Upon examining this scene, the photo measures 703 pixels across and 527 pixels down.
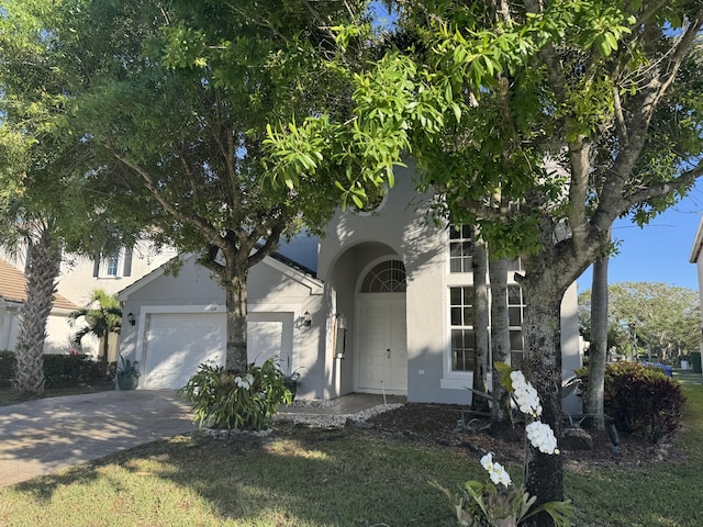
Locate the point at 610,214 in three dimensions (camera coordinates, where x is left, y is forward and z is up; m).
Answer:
(-2.40, 4.32, 0.45)

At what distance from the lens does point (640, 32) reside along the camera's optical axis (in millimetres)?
4125

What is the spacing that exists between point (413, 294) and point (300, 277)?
10.4 feet

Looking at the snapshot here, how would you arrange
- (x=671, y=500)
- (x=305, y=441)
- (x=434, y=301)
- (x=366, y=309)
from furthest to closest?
1. (x=366, y=309)
2. (x=434, y=301)
3. (x=305, y=441)
4. (x=671, y=500)

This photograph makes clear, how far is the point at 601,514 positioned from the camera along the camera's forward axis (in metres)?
4.71

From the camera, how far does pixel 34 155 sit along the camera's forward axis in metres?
6.96

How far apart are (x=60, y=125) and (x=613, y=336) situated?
21.5m

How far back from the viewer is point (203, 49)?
4.70m

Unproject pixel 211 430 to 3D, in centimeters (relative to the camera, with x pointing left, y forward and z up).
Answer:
(231, 770, -277)

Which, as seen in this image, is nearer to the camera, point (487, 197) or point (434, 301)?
point (487, 197)

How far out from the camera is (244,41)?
441 cm

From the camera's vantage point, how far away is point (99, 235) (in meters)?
8.56

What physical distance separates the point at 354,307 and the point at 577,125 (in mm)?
11280

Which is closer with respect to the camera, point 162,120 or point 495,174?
point 495,174

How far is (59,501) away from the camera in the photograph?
16.7ft

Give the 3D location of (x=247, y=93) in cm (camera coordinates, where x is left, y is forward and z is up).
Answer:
(132, 594, 216)

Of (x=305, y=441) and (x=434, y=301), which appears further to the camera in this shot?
(x=434, y=301)

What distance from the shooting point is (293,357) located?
42.4 feet

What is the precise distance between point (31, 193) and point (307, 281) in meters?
6.97

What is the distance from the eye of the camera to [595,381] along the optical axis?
8219 millimetres

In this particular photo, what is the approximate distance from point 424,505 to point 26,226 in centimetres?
1356

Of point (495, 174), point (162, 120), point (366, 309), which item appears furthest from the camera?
point (366, 309)

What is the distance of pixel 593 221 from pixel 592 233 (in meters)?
0.17
